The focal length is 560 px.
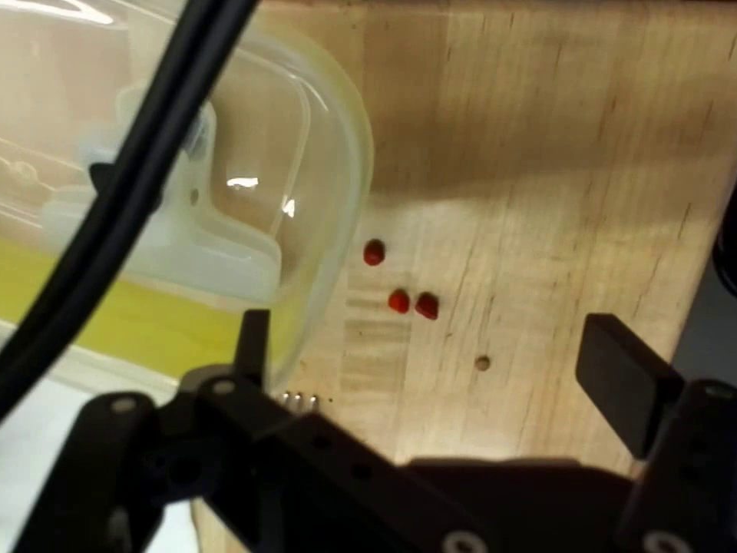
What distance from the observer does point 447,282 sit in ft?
0.705

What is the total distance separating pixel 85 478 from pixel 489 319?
0.163 metres

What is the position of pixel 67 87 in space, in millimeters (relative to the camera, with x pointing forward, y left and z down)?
(193, 107, -67)

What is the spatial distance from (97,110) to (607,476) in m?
0.193

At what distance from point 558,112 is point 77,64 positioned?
0.164 meters

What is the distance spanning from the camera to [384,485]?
0.082 m

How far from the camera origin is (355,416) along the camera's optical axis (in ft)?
0.795

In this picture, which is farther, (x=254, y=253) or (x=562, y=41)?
(x=254, y=253)

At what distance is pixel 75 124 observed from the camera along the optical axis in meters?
0.198

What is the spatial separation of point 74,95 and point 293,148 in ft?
0.265

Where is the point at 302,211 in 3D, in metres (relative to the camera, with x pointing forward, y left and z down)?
(0.206, 0.025, -0.024)

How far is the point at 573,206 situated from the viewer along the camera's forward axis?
201mm

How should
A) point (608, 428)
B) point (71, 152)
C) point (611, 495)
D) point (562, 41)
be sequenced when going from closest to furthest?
point (611, 495)
point (562, 41)
point (71, 152)
point (608, 428)

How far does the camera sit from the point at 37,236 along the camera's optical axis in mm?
217

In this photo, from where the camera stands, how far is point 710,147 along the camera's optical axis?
19.1cm

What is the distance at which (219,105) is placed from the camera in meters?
0.193

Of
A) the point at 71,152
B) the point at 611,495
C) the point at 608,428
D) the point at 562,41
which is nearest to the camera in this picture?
the point at 611,495

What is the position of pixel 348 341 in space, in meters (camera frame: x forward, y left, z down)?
(0.228, 0.008, 0.026)

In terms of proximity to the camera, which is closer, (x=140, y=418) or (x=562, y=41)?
(x=140, y=418)

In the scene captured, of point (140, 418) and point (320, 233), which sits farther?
point (320, 233)

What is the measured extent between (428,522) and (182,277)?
0.562 feet

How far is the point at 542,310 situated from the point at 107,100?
0.579ft

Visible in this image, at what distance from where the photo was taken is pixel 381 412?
241 mm
